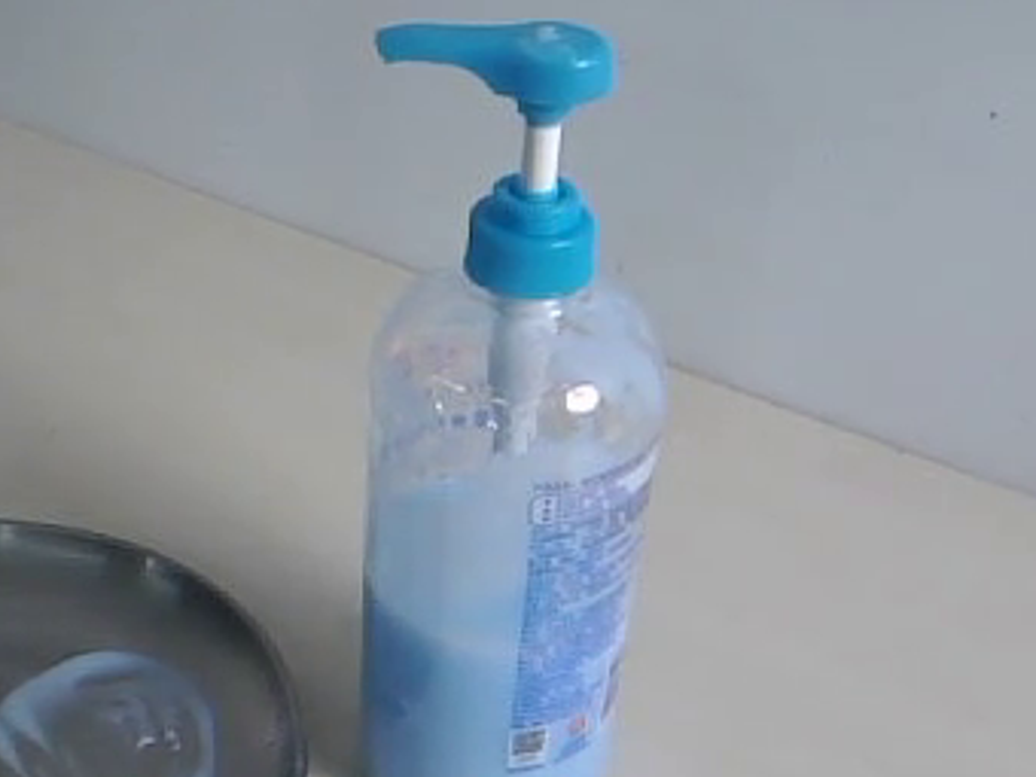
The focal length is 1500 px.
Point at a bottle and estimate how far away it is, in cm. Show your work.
Position in the image: (519, 370)
Opposite edges: (371, 418), (661, 427)
Apparent span = sqrt((661 - 371)^2 + (427 - 418)^2) = 290 px
Real span ≈ 8.4 cm
Distance from the camera = focal length * real span / apparent span = 1500 * 8.4 / 290 = 43.4 cm
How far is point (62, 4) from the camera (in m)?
0.85
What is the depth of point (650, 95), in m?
0.68
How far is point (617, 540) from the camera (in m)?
0.44
